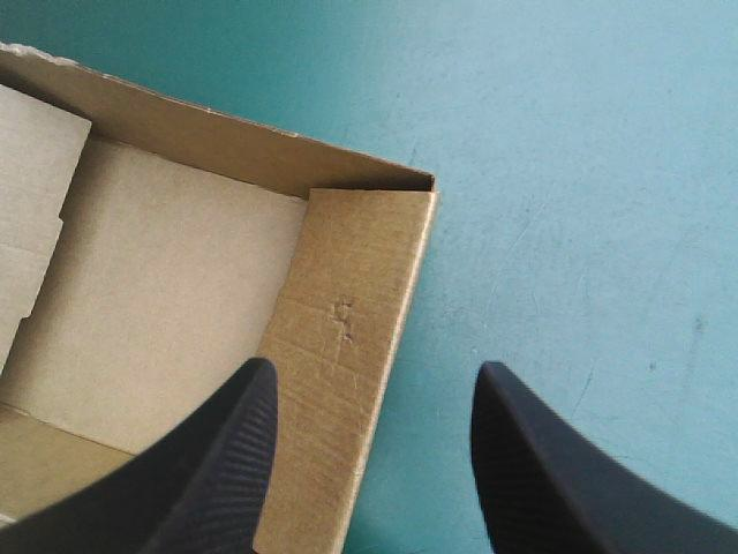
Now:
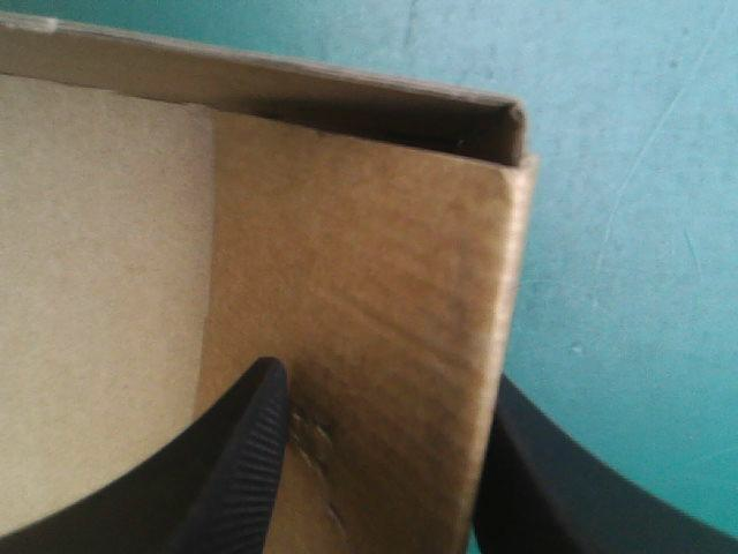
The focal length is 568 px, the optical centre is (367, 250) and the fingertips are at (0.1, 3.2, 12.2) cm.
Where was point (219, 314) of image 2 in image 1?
[292, 281]
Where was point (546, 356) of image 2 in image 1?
[458, 352]
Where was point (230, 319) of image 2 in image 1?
[299, 280]
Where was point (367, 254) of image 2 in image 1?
[378, 229]
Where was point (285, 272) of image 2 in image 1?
[338, 247]
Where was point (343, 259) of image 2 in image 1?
[367, 234]
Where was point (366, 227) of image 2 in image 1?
[380, 220]
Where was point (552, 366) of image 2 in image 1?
[461, 358]
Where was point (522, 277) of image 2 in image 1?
[448, 307]
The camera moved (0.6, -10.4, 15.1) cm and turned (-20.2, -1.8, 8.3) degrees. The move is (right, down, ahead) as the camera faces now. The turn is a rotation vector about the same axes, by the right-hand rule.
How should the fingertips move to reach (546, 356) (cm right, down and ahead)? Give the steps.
Match in image 1: (458, 352)
Lens distortion: small
Corrected for the turn = (458, 352) rotated by (20.2, 1.8, -8.3) degrees = (476, 135)
Parallax in y = 135 - 356 = -221 px
Pixels from centre = 135 - 250 = -115 px
Depth = (focal length · move down - pixels from centre · move ahead) / parallax = (568 · (-10.4) - (-115) · 15.1) / (-221) = (-5907.2 - (-1736.5)) / (-221) = -4170.7 / (-221) = 18.9 cm
Right of the camera = (x - centre x) · depth / focal length = (546 - 367) · 18.9 / 568 = 6.0 cm
Down from the camera = (y - centre y) · depth / focal length = (356 - 250) · 18.9 / 568 = 3.5 cm
From the fingertips = (right, down, depth) - fingertips = (6.0, 3.5, 18.9) - (0.1, 3.2, 12.2) = (5.9, 0.3, 6.7) cm
Would the fingertips close on that exact spot? no
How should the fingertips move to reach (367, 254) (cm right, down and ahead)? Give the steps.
Match in image 1: (378, 229)
Lens distortion: small
Corrected for the turn = (378, 229) rotated by (20.2, 1.8, -8.3) degrees = (379, 15)
Parallax in y = 15 - 254 = -239 px
Pixels from centre = 15 - 250 = -235 px
Depth = (focal length · move down - pixels from centre · move ahead) / parallax = (568 · (-10.4) - (-235) · 15.1) / (-239) = (-5907.2 - (-3548.5)) / (-239) = -2358.7 / (-239) = 9.9 cm
Right of the camera = (x - centre x) · depth / focal length = (367 - 367) · 9.9 / 568 = 0.0 cm
Down from the camera = (y - centre y) · depth / focal length = (254 - 250) · 9.9 / 568 = 0.1 cm
From the fingertips = (right, down, depth) - fingertips = (0.0, 0.1, 9.9) - (0.1, 3.2, 12.2) = (-0.1, -3.1, -2.3) cm
Would the fingertips close on that exact spot? no
